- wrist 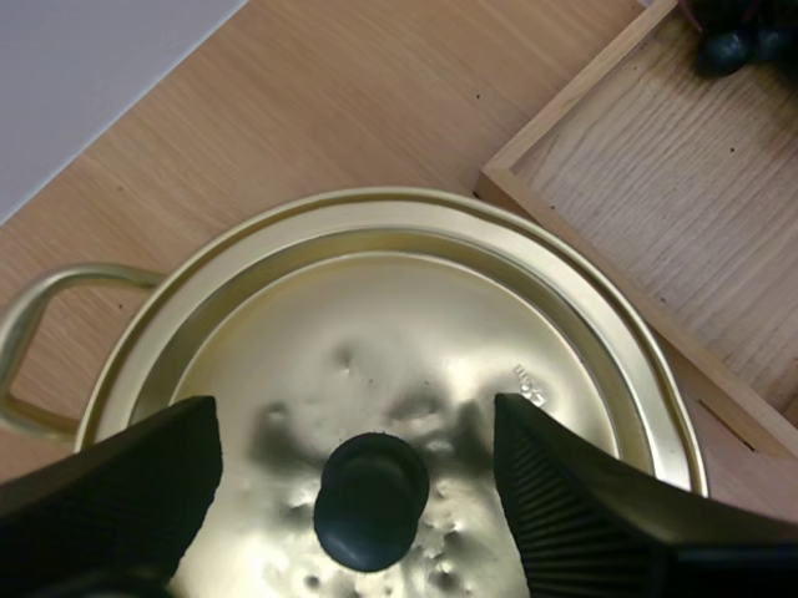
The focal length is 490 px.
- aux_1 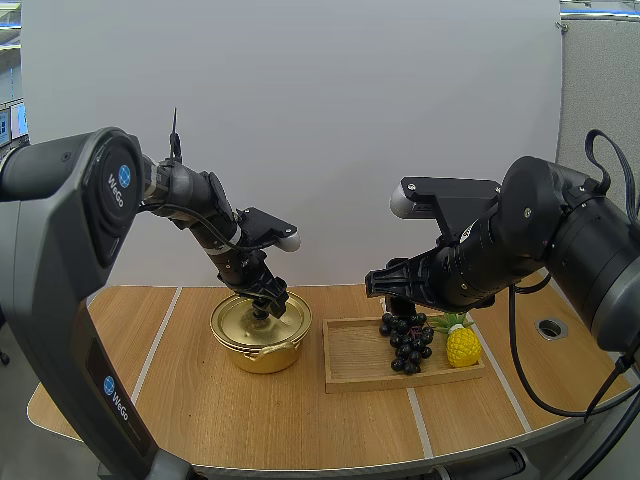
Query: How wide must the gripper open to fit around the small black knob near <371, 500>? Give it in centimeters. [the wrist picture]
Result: 2.3 centimetres
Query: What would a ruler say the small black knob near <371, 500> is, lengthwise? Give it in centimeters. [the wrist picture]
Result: 3.3 centimetres
